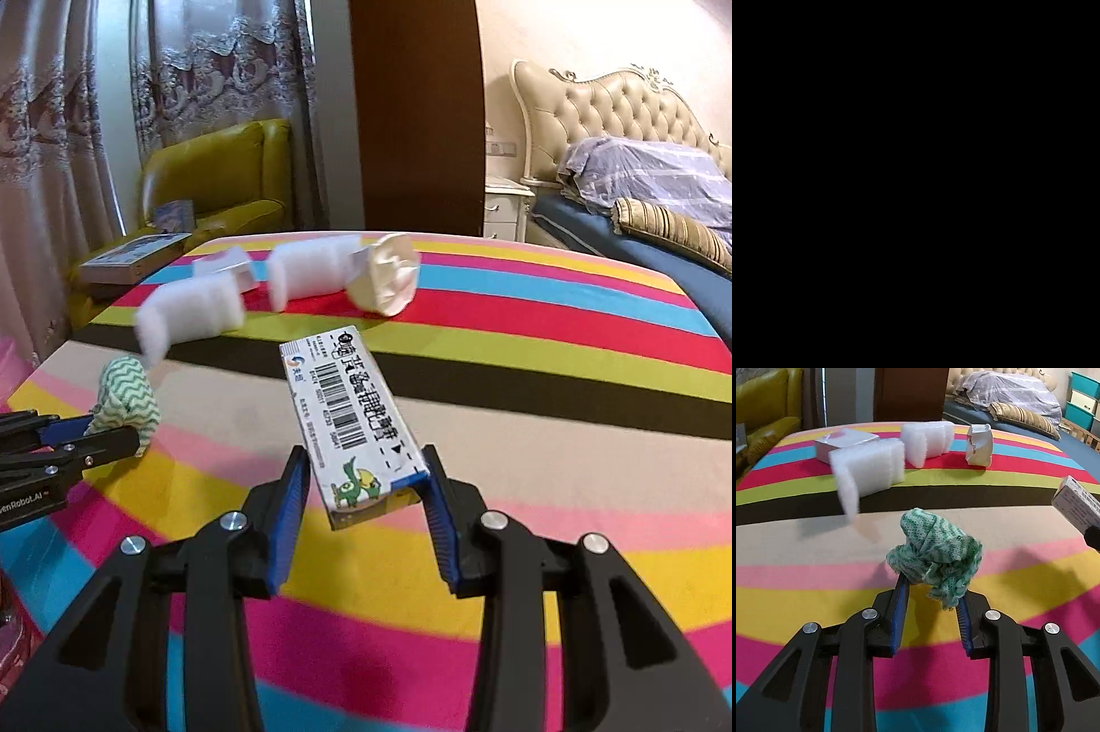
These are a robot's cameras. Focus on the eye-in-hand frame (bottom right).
Input: Tell me the width of the crumpled green cloth seen at (936,551) in the real world.
A: 2.7 cm B: 1.8 cm C: 1.1 cm D: 4.3 cm
Output: D: 4.3 cm
Input: What's the camera's distance to the crumpled green cloth seen at (936,551)?
A: 19.9 cm B: 10.1 cm
Output: B: 10.1 cm
